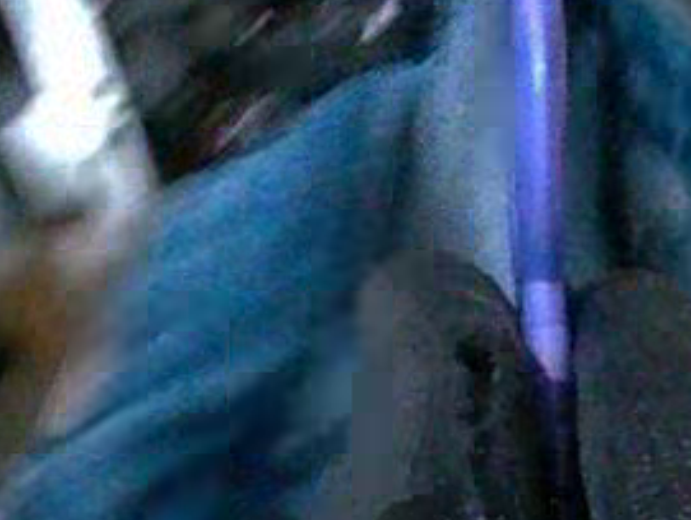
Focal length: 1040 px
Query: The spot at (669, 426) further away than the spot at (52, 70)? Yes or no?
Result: No
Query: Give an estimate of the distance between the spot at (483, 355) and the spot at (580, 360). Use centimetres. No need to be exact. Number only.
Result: 1
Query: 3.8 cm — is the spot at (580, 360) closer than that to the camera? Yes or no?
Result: No
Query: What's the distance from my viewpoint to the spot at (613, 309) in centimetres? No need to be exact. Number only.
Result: 8
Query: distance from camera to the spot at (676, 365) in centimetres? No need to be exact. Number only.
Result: 7
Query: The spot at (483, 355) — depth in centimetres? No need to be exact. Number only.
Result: 7
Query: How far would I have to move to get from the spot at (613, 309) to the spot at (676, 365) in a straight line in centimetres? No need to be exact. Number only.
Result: 1
